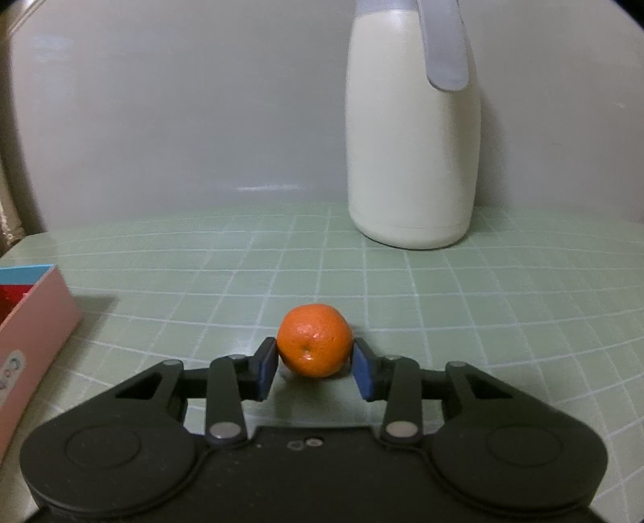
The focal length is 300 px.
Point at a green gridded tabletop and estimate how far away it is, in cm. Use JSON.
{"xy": [483, 306], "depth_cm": 18.7}
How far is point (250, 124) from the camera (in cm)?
32.9
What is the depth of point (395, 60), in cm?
16.8
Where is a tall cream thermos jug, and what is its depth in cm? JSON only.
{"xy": [415, 141], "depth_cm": 19.7}
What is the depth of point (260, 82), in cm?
29.8
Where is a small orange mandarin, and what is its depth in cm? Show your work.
Location: (314, 340)
Endpoints: (276, 341), (353, 341)
Size in pixels = 353 - 276 = 77 px
Real size: about 3.4 cm
Distance = focal length * real size / size in pixels = 300 * 3.4 / 77 = 13.2 cm
